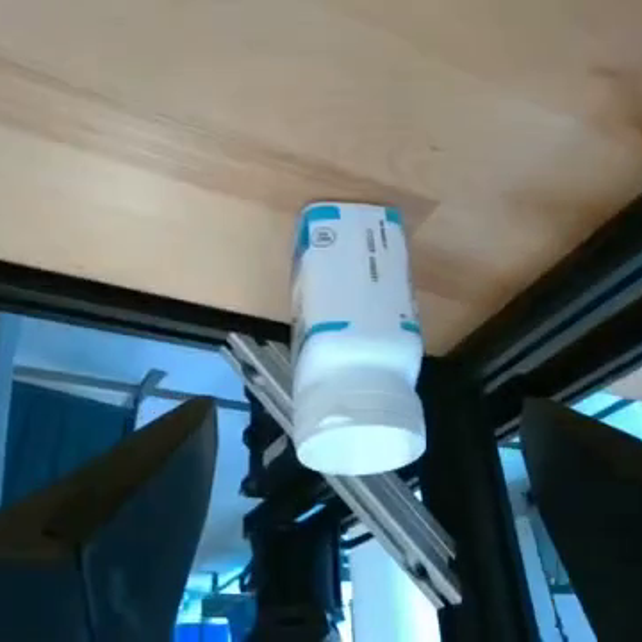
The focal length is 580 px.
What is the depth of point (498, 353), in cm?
26.0
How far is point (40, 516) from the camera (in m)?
0.060
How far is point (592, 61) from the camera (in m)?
0.158
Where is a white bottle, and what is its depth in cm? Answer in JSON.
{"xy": [355, 341], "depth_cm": 16.9}
